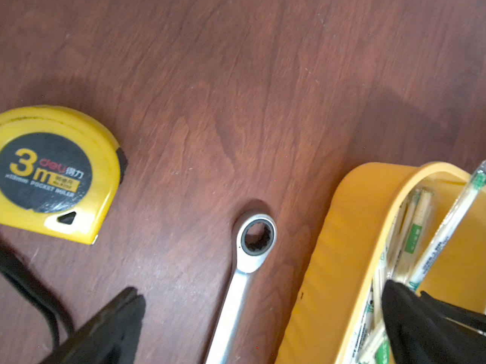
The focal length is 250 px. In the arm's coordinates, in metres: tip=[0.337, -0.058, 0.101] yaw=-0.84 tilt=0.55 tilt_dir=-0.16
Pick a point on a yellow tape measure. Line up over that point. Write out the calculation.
Yellow tape measure: at (41, 167)
Going straight down, the gripper lands at: (212, 207)
Error right in the image ≈ -0.081 m
Error up in the image ≈ 0.039 m
Image right, in the arm's axes = (cos(yaw), sin(yaw)) = (cos(-0.84), sin(-0.84)) = (0.667, -0.745)
Image up, in the arm's axes = (-sin(yaw), cos(yaw)) = (0.745, 0.667)
Move = error right × image right + error up × image up = -0.081 × (0.667, -0.745) + 0.039 × (0.745, 0.667) = (-0.025, 0.086) m
Goal = tip + move = (0.337, -0.058) + (-0.025, 0.086) = (0.312, 0.028) m
Length of the move = √((-0.025)² + 0.086²) = 0.090 m
Lined up before the move (within 0.02 m)? 0.090 ≥ 0.02, so no
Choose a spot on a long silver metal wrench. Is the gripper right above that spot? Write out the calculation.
Long silver metal wrench: at (250, 254)
Going straight down, the gripper lands at: (212, 207)
Error right in the image ≈ 0.023 m
Error up in the image ≈ -0.033 m
Image right, in the arm's axes = (cos(yaw), sin(yaw)) = (cos(-0.84), sin(-0.84)) = (0.667, -0.745)
Image up, in the arm's axes = (-sin(yaw), cos(yaw)) = (0.745, 0.667)
Move = error right × image right + error up × image up = 0.023 × (0.667, -0.745) + (-0.033) × (0.745, 0.667) = (-0.009, -0.039) m
Goal = tip + move = (0.337, -0.058) + (-0.009, -0.039) = (0.328, -0.097) m
Length of the move = √((-0.009)² + (-0.039)²) = 0.040 m
Lined up (within 0.02 m)? 0.040 ≥ 0.02, so no
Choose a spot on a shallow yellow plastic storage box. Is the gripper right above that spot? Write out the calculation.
Shallow yellow plastic storage box: at (370, 193)
Going straight down, the gripper lands at: (212, 207)
Error right in the image ≈ 0.104 m
Error up in the image ≈ 0.006 m
Image right, in the arm's axes = (cos(yaw), sin(yaw)) = (cos(-0.84), sin(-0.84)) = (0.667, -0.745)
Image up, in the arm's axes = (-sin(yaw), cos(yaw)) = (0.745, 0.667)
Move = error right × image right + error up × image up = 0.104 × (0.667, -0.745) + 0.006 × (0.745, 0.667) = (0.074, -0.073) m
Goal = tip + move = (0.337, -0.058) + (0.074, -0.073) = (0.411, -0.131) m
Length of the move = √(0.074² + (-0.073)²) = 0.104 m
Lined up (within 0.02 m)? 0.104 ≥ 0.02, so no
